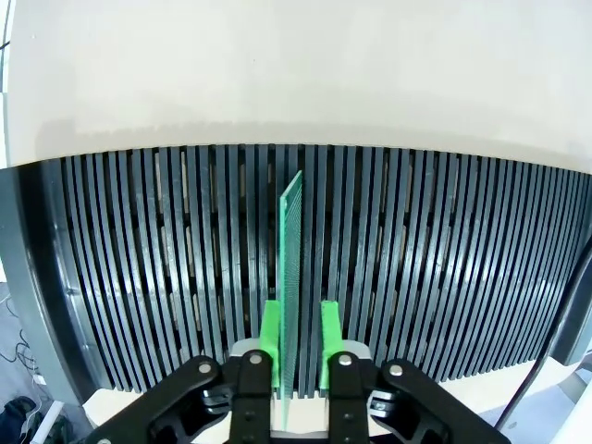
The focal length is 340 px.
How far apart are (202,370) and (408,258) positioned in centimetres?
14.5

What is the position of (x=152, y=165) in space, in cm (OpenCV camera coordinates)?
(-7.8, -3.6, 16.7)

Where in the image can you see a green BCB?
[291,251]

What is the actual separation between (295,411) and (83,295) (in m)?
0.19

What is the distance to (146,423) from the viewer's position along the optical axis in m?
0.07

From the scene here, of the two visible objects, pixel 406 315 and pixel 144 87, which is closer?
pixel 144 87

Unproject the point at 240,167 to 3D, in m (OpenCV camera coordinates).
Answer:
(-0.030, -0.034, 0.175)

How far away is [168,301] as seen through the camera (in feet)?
0.64

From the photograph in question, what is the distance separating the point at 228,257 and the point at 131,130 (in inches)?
3.93

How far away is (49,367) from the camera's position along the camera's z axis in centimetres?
17.6

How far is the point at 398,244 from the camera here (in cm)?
19.3

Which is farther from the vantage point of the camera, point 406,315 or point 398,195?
point 406,315

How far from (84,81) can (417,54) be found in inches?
8.42

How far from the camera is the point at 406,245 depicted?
195 mm

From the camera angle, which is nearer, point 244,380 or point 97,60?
point 244,380

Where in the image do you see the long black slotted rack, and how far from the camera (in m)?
[140,278], 0.185 m

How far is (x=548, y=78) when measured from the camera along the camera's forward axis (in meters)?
0.19

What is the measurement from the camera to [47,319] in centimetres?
16.7

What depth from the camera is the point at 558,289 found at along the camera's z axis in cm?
22.0
